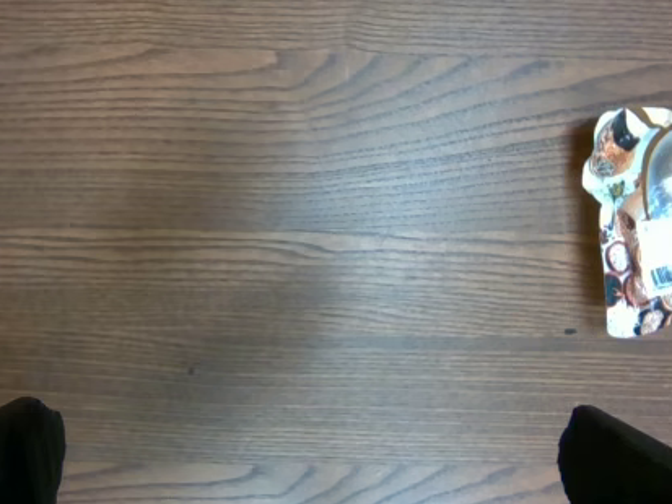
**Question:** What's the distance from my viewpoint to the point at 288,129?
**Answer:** Roughly 35.6 cm.

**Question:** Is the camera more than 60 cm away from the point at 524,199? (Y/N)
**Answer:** N.

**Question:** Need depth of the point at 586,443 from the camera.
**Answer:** Maybe 9.2 cm.

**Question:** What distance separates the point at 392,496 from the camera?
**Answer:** It's roughly 37.6 cm from the lens.

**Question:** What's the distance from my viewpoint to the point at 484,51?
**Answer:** It's about 36.5 cm away.

